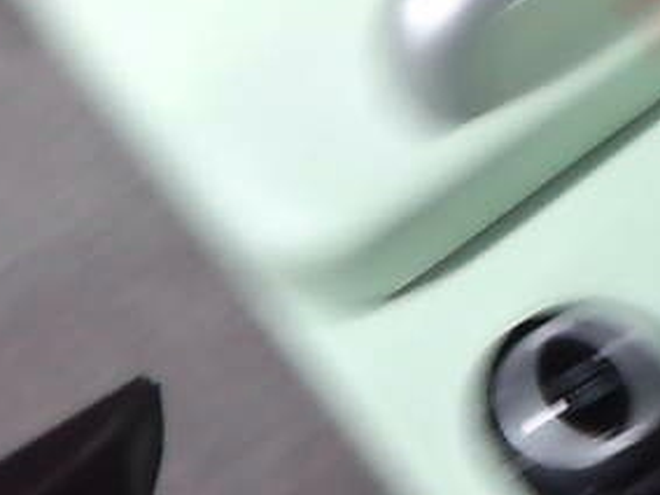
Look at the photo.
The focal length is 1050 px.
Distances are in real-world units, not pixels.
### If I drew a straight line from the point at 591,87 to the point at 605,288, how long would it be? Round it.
Straight line: 2 in.

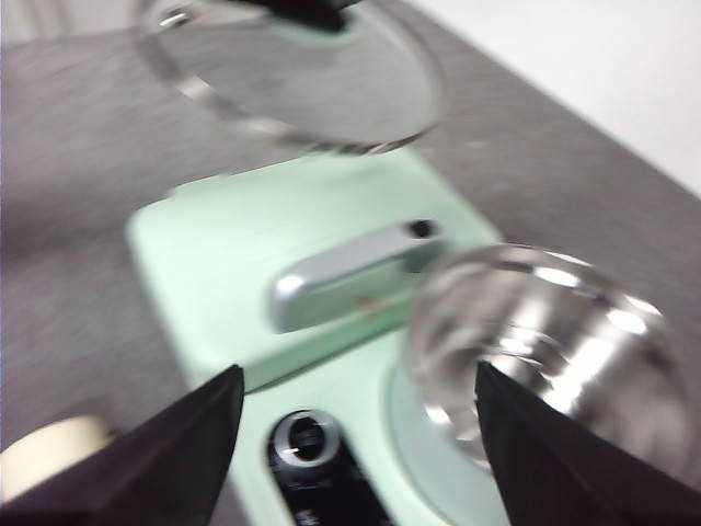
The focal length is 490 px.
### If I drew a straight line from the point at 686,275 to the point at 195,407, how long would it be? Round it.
Straight line: 22 in.

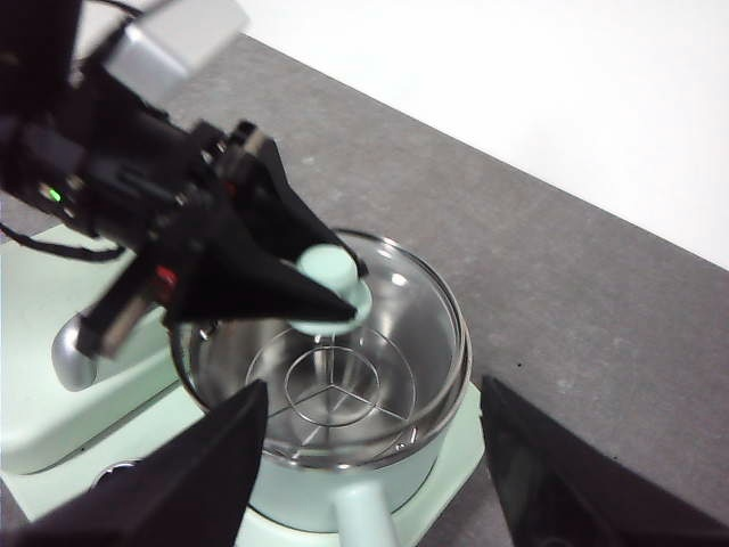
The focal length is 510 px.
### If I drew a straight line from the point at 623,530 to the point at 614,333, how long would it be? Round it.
Straight line: 19 in.

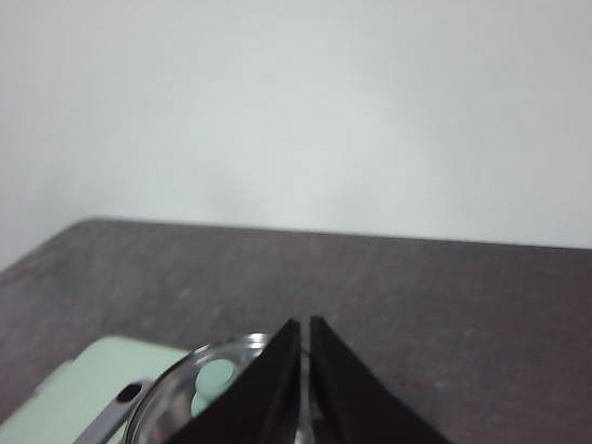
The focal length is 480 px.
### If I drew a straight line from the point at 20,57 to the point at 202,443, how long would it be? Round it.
Straight line: 42 in.

